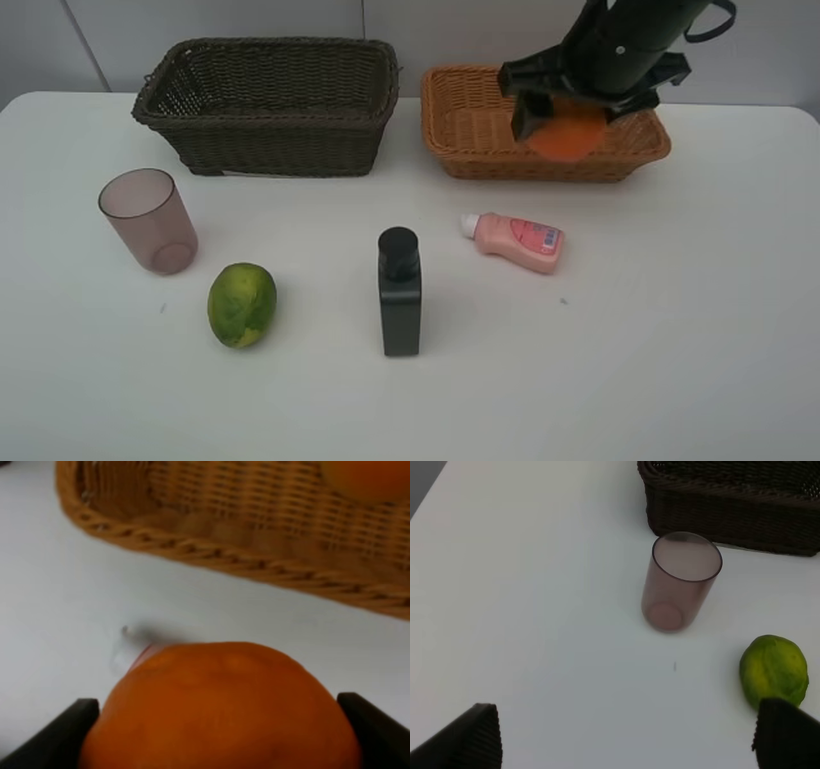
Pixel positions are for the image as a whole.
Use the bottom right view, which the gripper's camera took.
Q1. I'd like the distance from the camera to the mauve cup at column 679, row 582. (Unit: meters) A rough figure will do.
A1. Somewhere near 0.36 meters.

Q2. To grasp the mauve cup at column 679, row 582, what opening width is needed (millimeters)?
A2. About 65 millimeters across.

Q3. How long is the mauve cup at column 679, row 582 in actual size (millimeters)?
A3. It's about 109 millimeters long.

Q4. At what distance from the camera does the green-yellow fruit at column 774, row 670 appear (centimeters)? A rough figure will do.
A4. That's 36 centimeters.

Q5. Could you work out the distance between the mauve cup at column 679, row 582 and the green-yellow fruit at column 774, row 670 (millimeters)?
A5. Around 119 millimeters, point to point.

